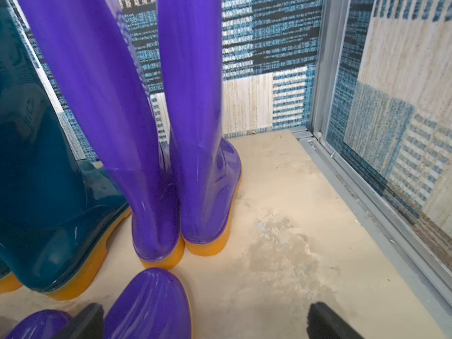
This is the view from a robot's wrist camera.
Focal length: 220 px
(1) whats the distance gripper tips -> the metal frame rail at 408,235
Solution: 0.342 meters
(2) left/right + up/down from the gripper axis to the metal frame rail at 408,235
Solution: 0.271 meters to the right, then 0.096 meters down
